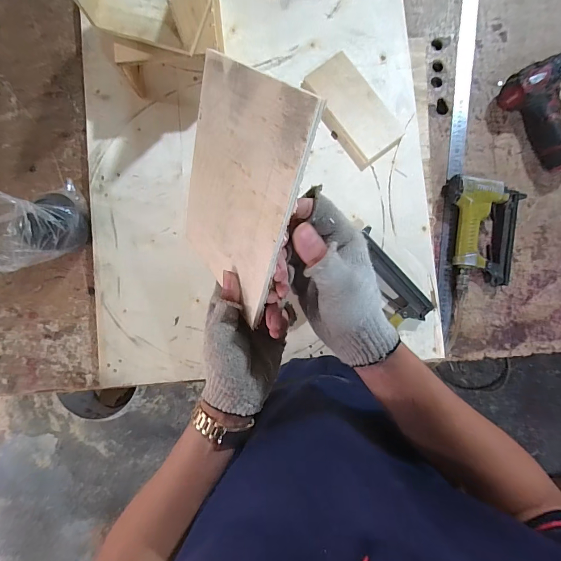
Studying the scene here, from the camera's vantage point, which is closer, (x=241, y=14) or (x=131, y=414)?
(x=241, y=14)

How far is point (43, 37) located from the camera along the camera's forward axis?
2.188 ft

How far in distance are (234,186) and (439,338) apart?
49.1 centimetres

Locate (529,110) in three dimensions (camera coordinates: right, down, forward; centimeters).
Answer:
(48.0, -32.8, 64.0)

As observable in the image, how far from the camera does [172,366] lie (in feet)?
2.057

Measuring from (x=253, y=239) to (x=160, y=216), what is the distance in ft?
1.351

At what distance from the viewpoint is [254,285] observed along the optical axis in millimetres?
303

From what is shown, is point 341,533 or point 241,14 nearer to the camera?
point 341,533

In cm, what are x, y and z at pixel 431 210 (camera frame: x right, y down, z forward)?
(29.1, -13.4, 64.0)

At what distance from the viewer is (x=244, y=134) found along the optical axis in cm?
28.2

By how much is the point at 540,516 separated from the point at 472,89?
71.0cm

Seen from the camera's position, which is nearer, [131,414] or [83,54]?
[83,54]

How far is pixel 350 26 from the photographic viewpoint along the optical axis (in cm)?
64.2

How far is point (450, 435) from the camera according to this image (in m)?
0.318

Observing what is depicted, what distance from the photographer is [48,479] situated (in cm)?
135.2

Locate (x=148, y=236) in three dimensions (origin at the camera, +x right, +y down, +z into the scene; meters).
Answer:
(-0.251, -0.083, 0.634)

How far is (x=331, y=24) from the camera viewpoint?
643 mm

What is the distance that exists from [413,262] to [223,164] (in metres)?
0.437

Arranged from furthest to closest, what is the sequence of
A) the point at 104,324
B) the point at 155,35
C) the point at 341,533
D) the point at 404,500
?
the point at 104,324 > the point at 155,35 > the point at 404,500 > the point at 341,533

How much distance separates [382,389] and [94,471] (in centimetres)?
152.8

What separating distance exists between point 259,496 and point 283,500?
0.028m

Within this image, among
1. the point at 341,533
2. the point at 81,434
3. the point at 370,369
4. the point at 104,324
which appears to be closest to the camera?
the point at 341,533

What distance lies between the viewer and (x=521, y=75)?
609 millimetres
